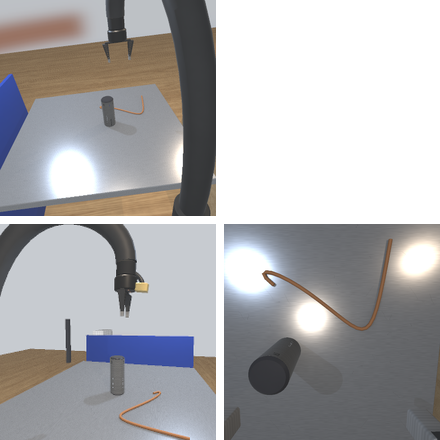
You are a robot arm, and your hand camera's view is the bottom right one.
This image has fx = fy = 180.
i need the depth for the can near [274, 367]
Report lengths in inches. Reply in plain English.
The can near [274, 367] lies at roughly 8.6in from the camera.

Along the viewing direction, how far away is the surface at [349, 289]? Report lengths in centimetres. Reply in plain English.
In camera coordinates, the surface at [349, 289] has a depth of 34.0cm.

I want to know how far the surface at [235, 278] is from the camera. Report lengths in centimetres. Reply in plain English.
The range from the camera to the surface at [235, 278] is 32.4cm.

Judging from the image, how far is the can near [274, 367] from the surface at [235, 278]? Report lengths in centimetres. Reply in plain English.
The estimated distance from the surface at [235, 278] to the can near [274, 367] is 21.1cm.

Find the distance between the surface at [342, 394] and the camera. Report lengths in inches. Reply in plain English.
The distance between the lens and the surface at [342, 394] is 14.7in.

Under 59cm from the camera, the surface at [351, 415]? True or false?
True.

